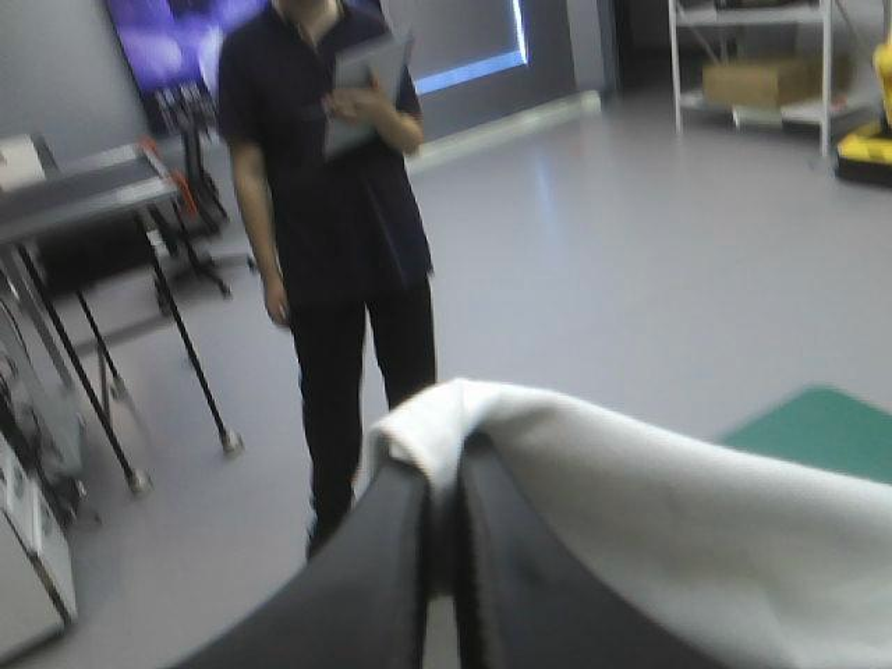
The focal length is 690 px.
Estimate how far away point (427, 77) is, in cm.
535.9
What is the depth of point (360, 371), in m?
1.885
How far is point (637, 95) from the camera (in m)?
6.449
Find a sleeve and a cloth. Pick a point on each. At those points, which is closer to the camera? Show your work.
Sleeve: at (237, 98), depth ≈ 147.5 cm
Cloth: at (351, 240), depth ≈ 163.9 cm
Comparison: 147.5 < 163.9
Answer: sleeve
